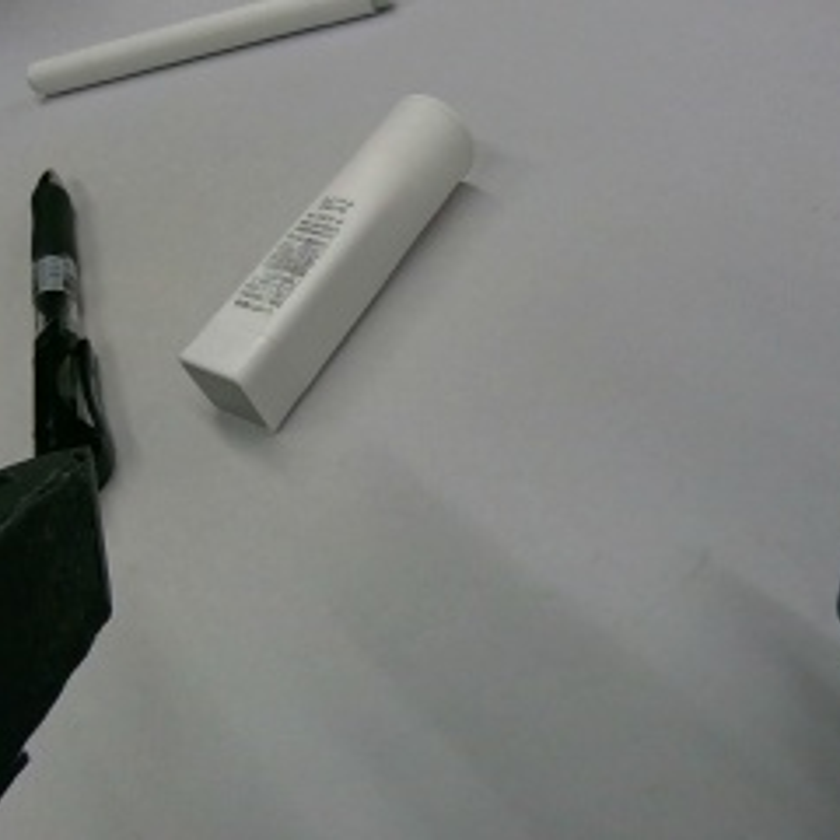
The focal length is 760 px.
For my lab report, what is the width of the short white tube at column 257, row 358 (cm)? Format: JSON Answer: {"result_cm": 2.2}
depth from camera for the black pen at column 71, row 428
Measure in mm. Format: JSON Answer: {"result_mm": 168}
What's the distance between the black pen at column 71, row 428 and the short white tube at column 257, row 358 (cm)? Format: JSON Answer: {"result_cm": 4.9}
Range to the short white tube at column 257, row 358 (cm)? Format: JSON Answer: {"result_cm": 15.3}
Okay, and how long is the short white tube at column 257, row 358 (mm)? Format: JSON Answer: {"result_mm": 89}
